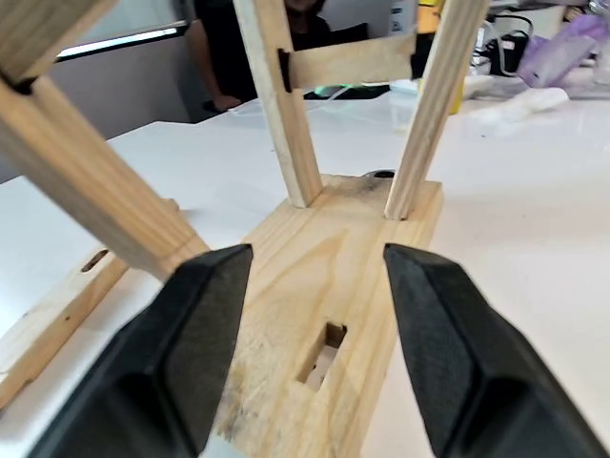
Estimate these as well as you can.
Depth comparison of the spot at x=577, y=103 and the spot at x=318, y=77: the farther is the spot at x=577, y=103.
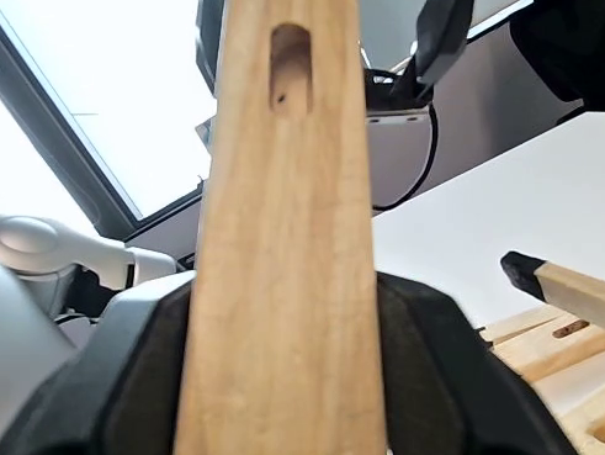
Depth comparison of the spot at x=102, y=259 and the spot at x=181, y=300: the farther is the spot at x=102, y=259.
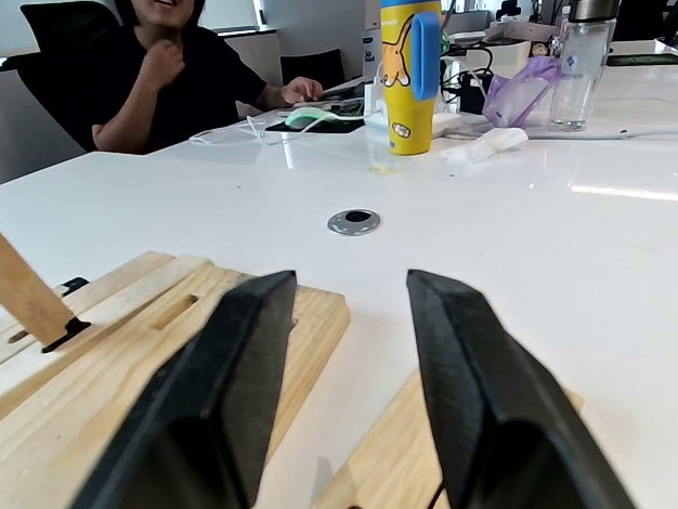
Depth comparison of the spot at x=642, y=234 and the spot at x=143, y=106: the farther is the spot at x=143, y=106.
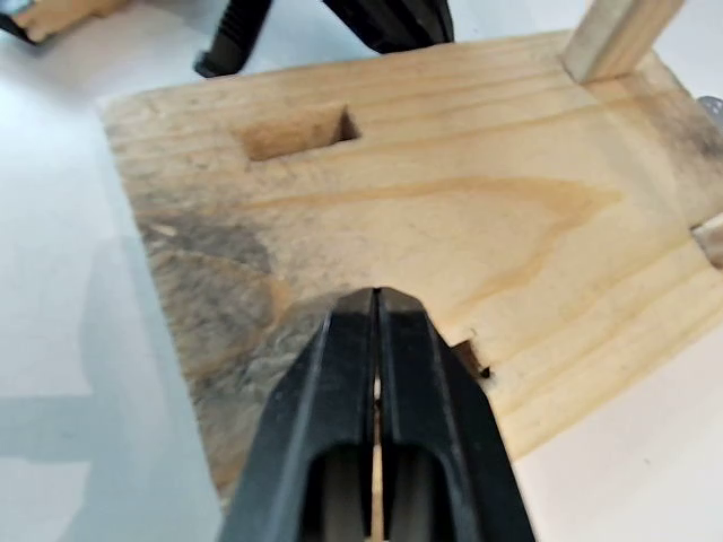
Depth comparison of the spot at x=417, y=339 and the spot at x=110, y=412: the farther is the spot at x=110, y=412.
